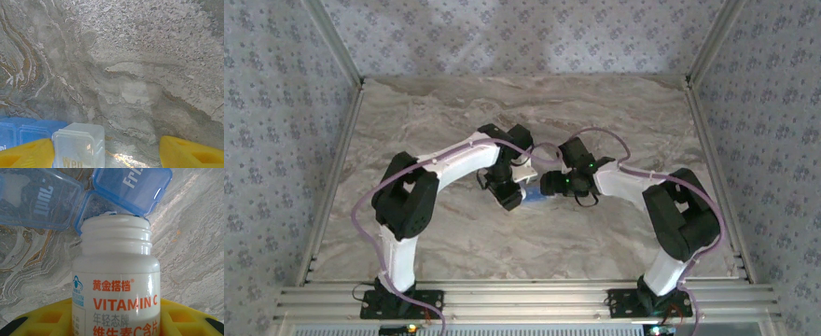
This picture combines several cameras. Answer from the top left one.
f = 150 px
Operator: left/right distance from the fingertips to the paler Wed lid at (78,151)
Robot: 0.017 meters to the left
